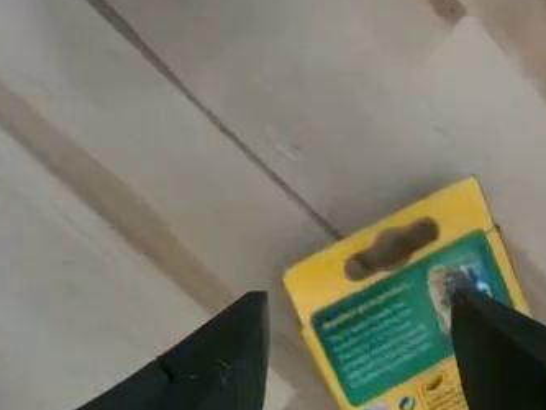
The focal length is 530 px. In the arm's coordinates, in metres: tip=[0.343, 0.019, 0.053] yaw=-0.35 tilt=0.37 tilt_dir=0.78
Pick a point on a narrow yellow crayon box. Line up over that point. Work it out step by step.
Narrow yellow crayon box: pixel (374, 309)
Where the gripper would land: (324, 281)
Error right in the picture ≈ 0.017 m
Error up in the picture ≈ -0.009 m
Picture right, in the arm's axes = (cos(yaw), sin(yaw)) = (cos(-0.35), sin(-0.35)) = (0.939, -0.343)
Picture up, in the arm's axes = (-sin(yaw), cos(yaw)) = (0.343, 0.939)
Move = error right × picture right + error up × picture up = 0.017 × (0.939, -0.343) + (-0.009) × (0.343, 0.939) = (0.013, -0.014) m
Target = tip + move = (0.343, 0.019) + (0.013, -0.014) = (0.356, 0.005) m
Length of the move = √(0.013² + (-0.014)²) = 0.019 m
Lined up to begin with (within 0.02 m)? 0.019 < 0.02, so yes
